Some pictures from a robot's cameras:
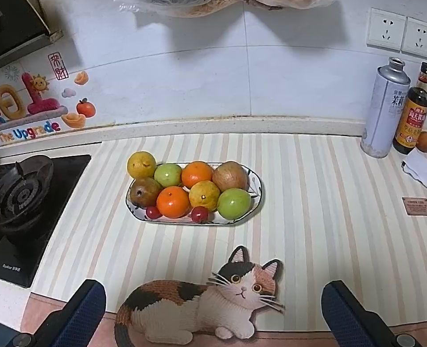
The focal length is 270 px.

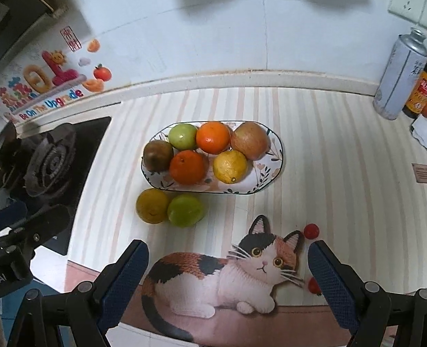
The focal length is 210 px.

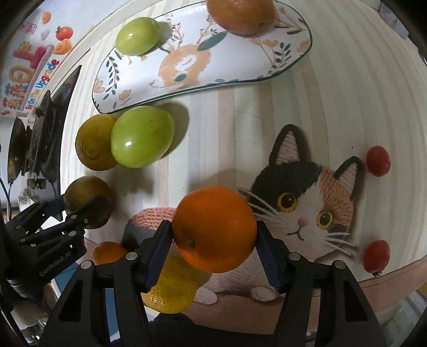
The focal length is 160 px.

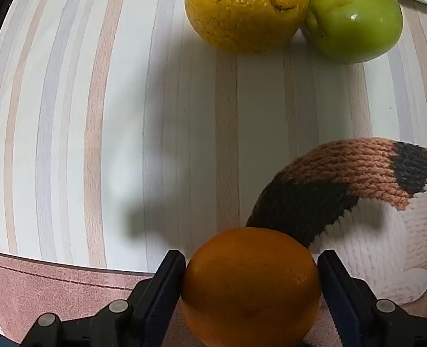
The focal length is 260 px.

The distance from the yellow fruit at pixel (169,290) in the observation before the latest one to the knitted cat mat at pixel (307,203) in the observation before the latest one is 134 mm.
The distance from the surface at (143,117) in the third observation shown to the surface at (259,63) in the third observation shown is 113 mm.
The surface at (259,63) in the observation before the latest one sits 118 mm from the camera.
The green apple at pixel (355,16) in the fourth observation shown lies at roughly 93 mm from the camera.
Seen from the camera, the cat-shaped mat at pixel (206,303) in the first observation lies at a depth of 406 mm.
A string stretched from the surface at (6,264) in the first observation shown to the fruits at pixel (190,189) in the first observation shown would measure 488 mm.
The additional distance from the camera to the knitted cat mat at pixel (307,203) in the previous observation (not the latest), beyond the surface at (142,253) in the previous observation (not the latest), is 46 mm.
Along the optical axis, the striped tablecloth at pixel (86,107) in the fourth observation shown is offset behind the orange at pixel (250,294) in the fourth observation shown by 62 mm.
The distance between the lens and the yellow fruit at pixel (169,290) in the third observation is 110 mm.
